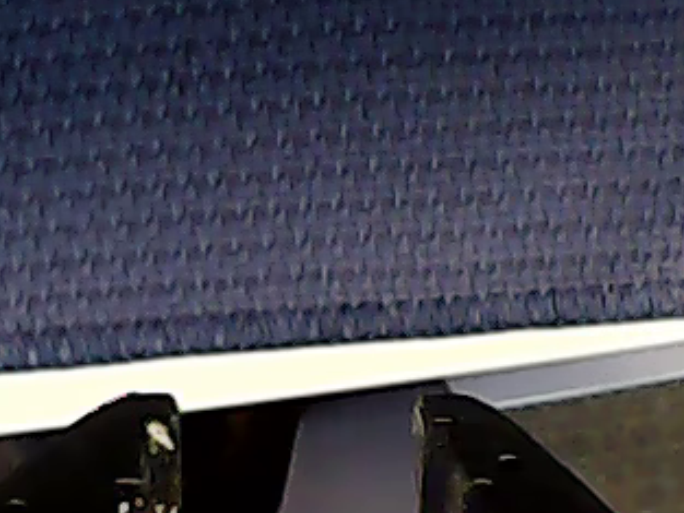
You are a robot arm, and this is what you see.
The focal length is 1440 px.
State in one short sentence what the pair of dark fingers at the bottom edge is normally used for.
They are normally used for grasping and holding objects.
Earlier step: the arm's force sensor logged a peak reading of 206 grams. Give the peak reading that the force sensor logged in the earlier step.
206 grams
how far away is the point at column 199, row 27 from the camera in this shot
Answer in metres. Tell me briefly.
Roughly 0.277 m.
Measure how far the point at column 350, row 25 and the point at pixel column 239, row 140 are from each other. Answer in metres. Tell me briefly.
Somewhere around 0.032 m.
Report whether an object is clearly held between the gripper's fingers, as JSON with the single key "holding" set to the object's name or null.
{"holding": null}
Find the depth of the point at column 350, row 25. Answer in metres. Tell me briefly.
The depth is 0.278 m.
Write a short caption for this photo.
Two dark gripper fingers sit below a pale strip and a textured blue-grey woven surface.
